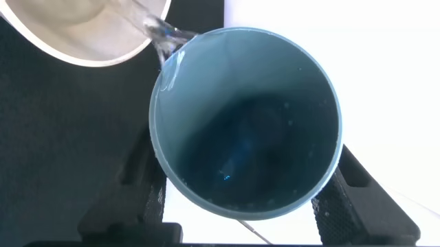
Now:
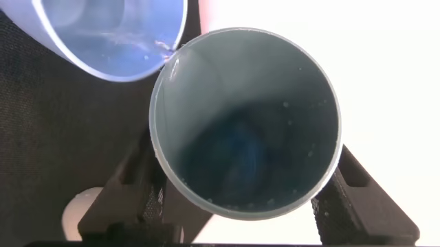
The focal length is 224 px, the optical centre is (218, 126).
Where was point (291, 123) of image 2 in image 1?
on the gripper
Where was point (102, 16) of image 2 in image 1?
out of view
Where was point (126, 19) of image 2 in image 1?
out of view
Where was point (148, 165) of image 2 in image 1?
on the gripper
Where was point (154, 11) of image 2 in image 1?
out of view
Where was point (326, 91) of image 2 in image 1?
on the gripper
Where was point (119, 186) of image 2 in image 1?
on the gripper
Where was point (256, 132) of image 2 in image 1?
moved
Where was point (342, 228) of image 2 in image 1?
on the gripper
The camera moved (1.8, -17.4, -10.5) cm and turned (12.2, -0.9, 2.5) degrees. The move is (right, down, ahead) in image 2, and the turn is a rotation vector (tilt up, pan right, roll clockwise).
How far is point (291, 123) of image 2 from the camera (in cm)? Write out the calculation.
Match in image 1: it moves with the camera, so can't triangulate
Depth ≈ 10.8 cm
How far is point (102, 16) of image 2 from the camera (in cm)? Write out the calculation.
Match in image 1: out of view, so can't triangulate
Depth ≈ 17.1 cm
